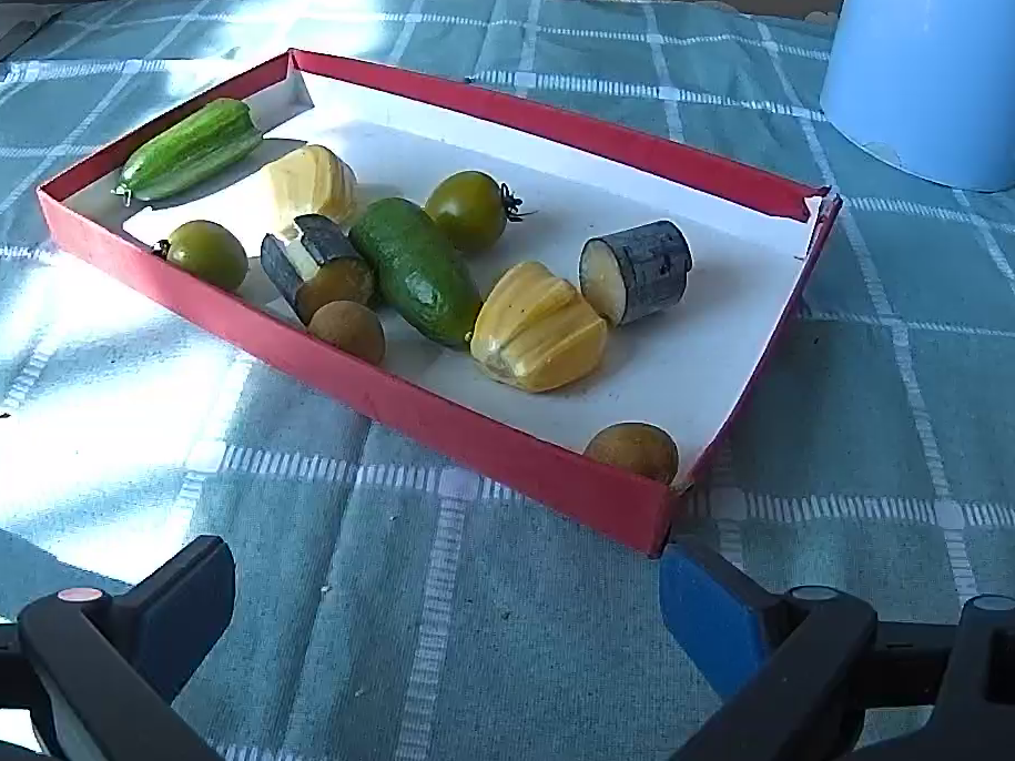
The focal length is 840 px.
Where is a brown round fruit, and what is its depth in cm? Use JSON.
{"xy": [347, 325], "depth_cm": 28.9}
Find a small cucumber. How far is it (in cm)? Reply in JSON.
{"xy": [219, 134], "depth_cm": 39.8}
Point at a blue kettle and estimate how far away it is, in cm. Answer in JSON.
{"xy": [945, 74], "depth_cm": 39.7}
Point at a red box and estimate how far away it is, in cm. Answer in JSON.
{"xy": [625, 505], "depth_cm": 23.7}
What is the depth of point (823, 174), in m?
0.424
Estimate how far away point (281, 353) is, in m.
0.298
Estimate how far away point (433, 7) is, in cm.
60.1
